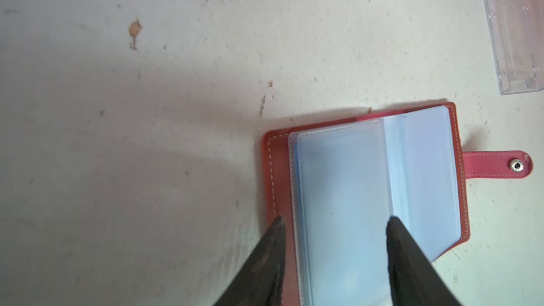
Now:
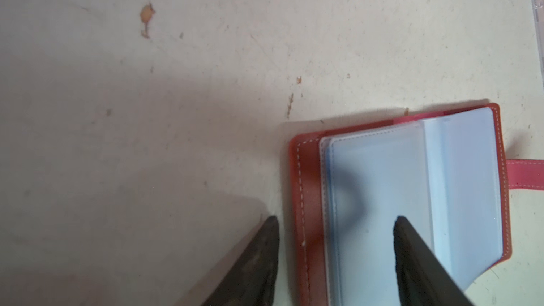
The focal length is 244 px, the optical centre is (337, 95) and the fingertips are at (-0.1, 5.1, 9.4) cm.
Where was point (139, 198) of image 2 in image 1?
[129, 185]
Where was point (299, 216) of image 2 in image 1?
[270, 201]
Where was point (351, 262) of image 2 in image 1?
[318, 238]
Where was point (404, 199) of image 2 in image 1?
[365, 187]
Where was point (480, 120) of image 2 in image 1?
[437, 117]
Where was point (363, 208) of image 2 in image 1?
[327, 193]
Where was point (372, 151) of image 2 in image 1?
[336, 145]
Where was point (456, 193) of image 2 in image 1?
[415, 181]
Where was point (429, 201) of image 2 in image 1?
[389, 188]
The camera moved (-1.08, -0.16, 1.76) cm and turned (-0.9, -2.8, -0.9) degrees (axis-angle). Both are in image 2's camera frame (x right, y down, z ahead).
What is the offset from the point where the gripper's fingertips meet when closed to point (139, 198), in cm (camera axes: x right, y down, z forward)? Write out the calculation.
Same point in image 1: (129, 185)
Lens distortion: small
Without the rotation = (129, 185) rotated by (0.9, 2.8, 0.9) degrees = (149, 174)
Disparity in y = 174 - 198 = -24 px
Pixels from centre = 174 - 95 = 79 px
Depth = (focal length * move down - pixels from centre * move ahead) / disparity = (244 * (-0.16) - 79 * 1.76) / (-24) = (-39.04 - 139.04) / (-24) = -178.08 / (-24) = 7.4 cm
Right of the camera ≈ -6.1 cm
Down from the camera ≈ 2.9 cm
Offset = (right, down, depth) - fingertips = (-6.1, 2.9, 7.4) - (-0.1, 5.1, 9.4) = (-6.0, -2.2, -2.0) cm
Between the fingers? no
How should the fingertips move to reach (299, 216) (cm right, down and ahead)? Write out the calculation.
Same point in image 1: (270, 201)
Lens distortion: small
Without the rotation = (270, 201) rotated by (0.9, 2.8, 0.9) degrees = (281, 194)
Disparity in y = 194 - 216 = -22 px
Pixels from centre = 194 - 95 = 99 px
Depth = (focal length * move down - pixels from centre * move ahead) / disparity = (244 * (-0.16) - 99 * 1.76) / (-22) = (-39.04 - 174.24) / (-22) = -213.28 / (-22) = 9.7 cm
Right of the camera ≈ -1.5 cm
Down from the camera ≈ 4.5 cm
Offset = (right, down, depth) - fingertips = (-1.5, 4.5, 9.7) - (-0.1, 5.1, 9.4) = (-1.4, -0.6, 0.3) cm
Between the fingers? maybe
